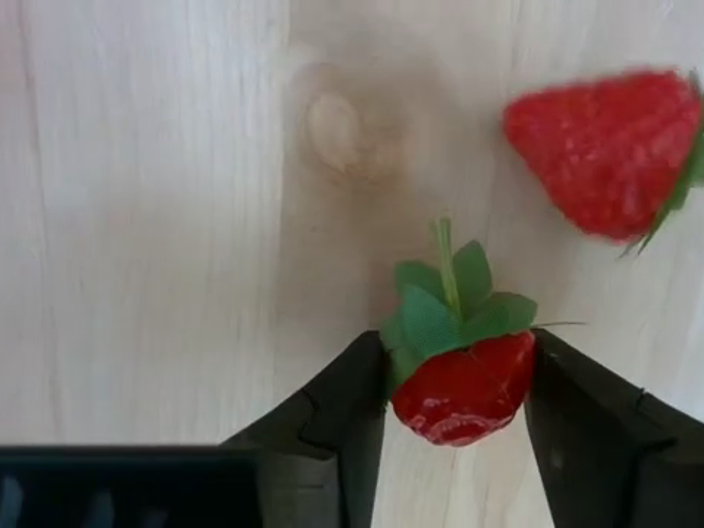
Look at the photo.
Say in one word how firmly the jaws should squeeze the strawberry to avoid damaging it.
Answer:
Gently
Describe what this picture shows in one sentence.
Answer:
A black gripper holds a red strawberry with green leaves above a pale wooden surface, with another strawberry lying nearby at the right.
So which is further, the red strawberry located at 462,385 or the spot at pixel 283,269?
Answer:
spot at pixel 283,269
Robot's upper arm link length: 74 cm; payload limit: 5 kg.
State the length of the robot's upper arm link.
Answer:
The robot's upper arm link is 74 cm long.
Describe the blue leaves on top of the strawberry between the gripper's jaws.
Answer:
The leaves on that strawberry are green, not blue.
